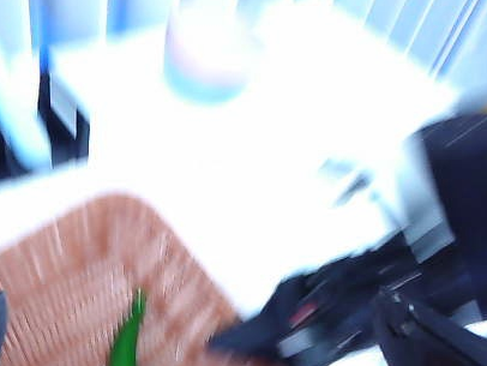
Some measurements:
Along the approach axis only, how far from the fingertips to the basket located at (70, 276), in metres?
0.305 metres
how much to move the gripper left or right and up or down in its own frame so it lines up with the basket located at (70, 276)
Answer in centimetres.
left: 10.7 centimetres, down: 15.7 centimetres
